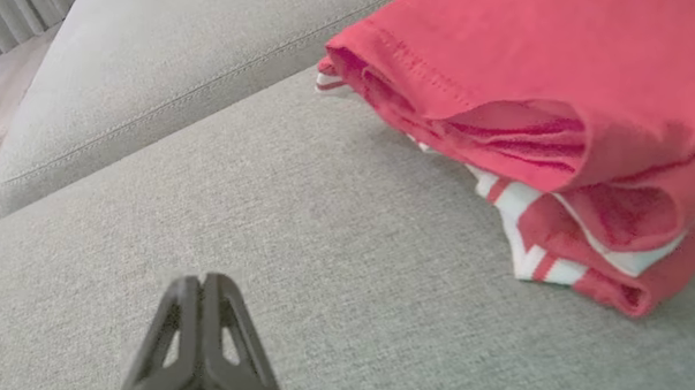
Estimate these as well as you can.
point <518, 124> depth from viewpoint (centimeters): 17.9
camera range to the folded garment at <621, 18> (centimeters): 18.9
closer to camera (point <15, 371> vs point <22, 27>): point <15, 371>
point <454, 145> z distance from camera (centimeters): 20.2
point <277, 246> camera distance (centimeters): 22.9
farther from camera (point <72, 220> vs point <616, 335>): point <72, 220>
